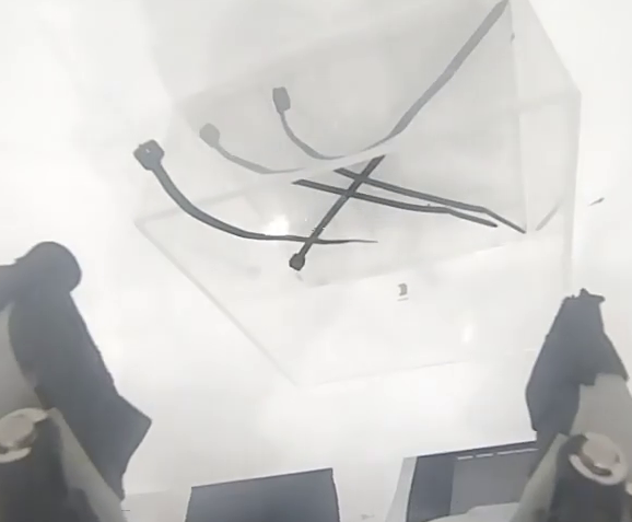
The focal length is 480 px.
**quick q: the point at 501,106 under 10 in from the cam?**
Yes

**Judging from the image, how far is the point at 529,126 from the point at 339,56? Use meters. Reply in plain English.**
The distance from the point at 529,126 to the point at 339,56 is 0.059 m.

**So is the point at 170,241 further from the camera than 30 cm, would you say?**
No

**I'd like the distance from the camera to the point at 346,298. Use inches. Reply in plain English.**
In camera coordinates, the point at 346,298 has a depth of 8.2 in.

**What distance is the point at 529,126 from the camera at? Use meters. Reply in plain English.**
The estimated depth of the point at 529,126 from the camera is 0.141 m.

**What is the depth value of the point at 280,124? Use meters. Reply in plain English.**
Along the camera's viewing axis, the point at 280,124 is 0.142 m out.

